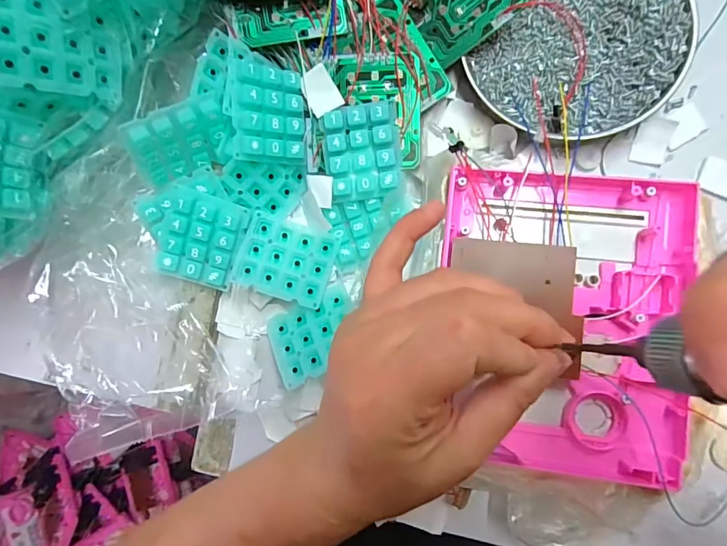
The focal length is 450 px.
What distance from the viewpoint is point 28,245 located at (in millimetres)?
271

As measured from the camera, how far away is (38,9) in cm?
22.2

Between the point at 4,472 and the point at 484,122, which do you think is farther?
the point at 4,472

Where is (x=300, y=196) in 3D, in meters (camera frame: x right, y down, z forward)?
(-0.043, -0.053, 0.306)

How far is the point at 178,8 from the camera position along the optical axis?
271 mm

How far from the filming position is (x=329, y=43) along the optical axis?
284 millimetres

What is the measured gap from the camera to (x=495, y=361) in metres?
0.149

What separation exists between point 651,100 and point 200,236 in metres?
0.288

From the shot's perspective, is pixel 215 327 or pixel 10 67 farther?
pixel 215 327

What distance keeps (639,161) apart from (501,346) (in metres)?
0.209

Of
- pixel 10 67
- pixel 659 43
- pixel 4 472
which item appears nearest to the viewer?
pixel 10 67

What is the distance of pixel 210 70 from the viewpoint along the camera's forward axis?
27.4cm

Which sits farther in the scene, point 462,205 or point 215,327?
point 215,327

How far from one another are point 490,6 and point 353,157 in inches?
4.76

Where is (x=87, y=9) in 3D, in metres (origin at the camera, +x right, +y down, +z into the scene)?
(-0.139, -0.133, 0.225)

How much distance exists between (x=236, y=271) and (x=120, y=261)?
7.4 centimetres

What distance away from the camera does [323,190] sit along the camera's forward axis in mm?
290

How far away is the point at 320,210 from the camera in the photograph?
0.962ft

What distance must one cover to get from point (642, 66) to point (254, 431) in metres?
0.341

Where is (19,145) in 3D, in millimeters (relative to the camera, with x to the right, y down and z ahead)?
(-186, -69, 242)

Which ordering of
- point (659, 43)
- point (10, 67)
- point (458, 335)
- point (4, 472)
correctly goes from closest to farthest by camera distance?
point (458, 335), point (10, 67), point (659, 43), point (4, 472)

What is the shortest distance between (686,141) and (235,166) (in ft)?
0.938

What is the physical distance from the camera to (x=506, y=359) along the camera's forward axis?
6.06 inches
